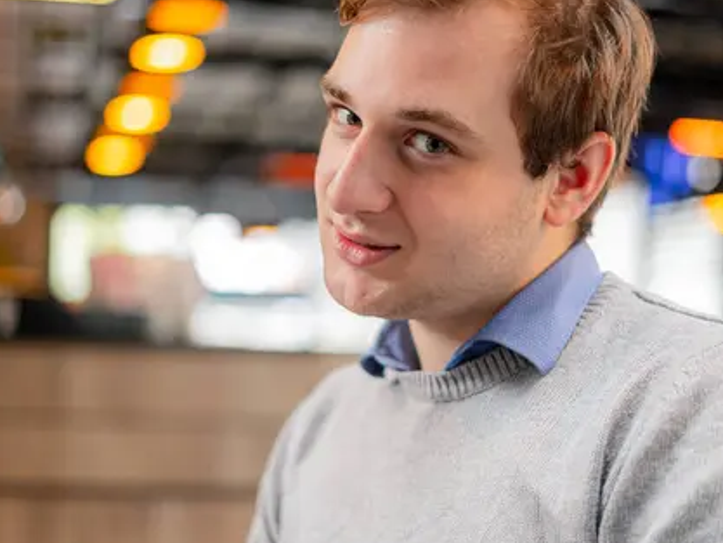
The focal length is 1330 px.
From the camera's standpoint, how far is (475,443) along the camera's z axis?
52.4 inches

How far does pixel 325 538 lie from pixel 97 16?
7.09 m

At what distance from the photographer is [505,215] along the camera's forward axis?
1321mm

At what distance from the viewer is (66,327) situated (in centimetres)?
474

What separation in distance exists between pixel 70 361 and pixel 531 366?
11.6 ft

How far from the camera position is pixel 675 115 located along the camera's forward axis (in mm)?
10867

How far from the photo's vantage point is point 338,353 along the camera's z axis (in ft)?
15.8

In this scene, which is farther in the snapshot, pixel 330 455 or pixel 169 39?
pixel 169 39

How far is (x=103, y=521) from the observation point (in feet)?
15.2

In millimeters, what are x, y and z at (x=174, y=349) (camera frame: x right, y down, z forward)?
(-660, 275, 4707)

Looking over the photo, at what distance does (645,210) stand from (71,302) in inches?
366

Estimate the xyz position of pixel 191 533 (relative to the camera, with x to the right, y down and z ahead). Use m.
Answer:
(-0.59, 0.91, 4.66)

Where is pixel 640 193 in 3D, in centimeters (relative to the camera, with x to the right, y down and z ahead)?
(281, -79, 1327)

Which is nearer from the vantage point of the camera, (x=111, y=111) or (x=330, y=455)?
(x=330, y=455)

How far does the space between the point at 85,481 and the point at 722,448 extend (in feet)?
12.4

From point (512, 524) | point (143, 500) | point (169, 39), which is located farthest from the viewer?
point (169, 39)

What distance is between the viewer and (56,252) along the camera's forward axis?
8193 mm

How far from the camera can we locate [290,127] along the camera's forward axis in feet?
49.1

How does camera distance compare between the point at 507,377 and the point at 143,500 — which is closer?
the point at 507,377

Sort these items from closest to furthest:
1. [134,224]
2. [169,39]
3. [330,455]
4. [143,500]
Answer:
[330,455], [143,500], [169,39], [134,224]

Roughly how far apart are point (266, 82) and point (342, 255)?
11.7 meters

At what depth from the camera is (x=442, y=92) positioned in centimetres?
127

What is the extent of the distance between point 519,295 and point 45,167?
9.46 m
